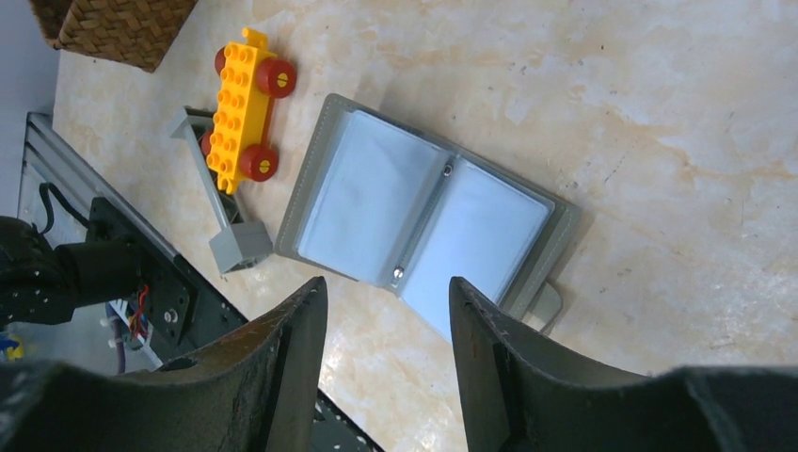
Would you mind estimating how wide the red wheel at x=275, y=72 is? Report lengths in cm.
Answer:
About 2.8 cm, judging by the image.
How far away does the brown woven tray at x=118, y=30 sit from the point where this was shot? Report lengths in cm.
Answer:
33.1 cm.
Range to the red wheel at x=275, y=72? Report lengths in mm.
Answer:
Its depth is about 283 mm.
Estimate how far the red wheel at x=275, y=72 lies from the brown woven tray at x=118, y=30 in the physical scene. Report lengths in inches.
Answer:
approx 6.4 in
